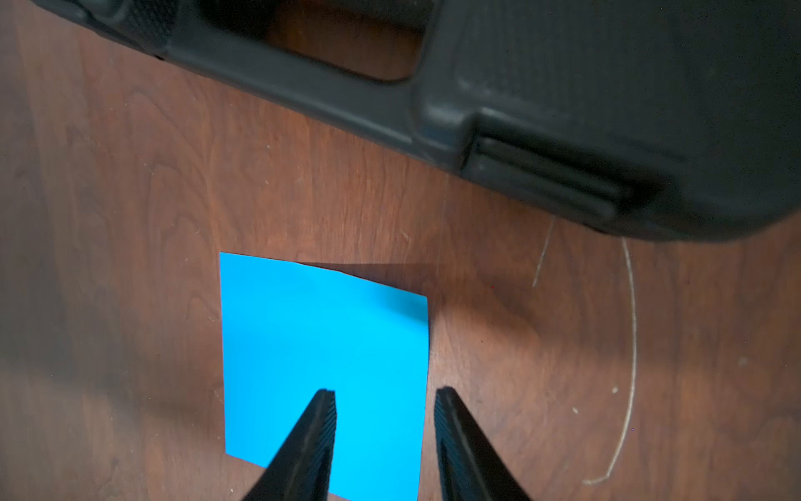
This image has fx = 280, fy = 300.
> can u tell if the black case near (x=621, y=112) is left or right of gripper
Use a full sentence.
Relative to the gripper, the black case near (x=621, y=112) is on the right.
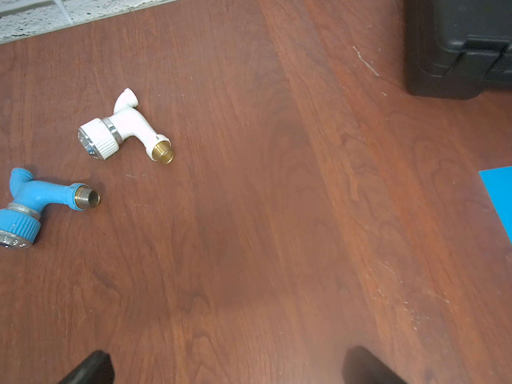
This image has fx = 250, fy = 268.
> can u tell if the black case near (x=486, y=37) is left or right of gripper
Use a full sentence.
Relative to the gripper, the black case near (x=486, y=37) is on the right.
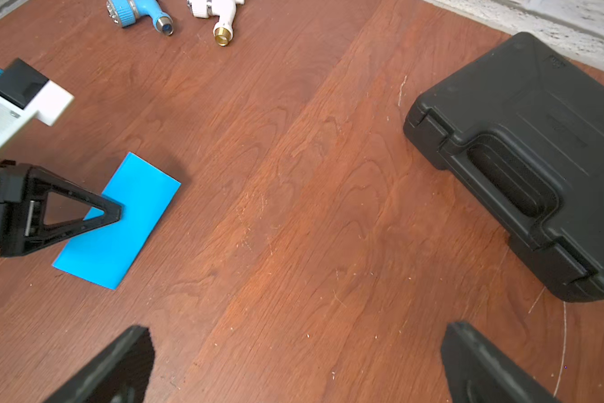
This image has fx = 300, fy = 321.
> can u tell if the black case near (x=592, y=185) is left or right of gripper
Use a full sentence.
Relative to the gripper, the black case near (x=592, y=185) is on the right.
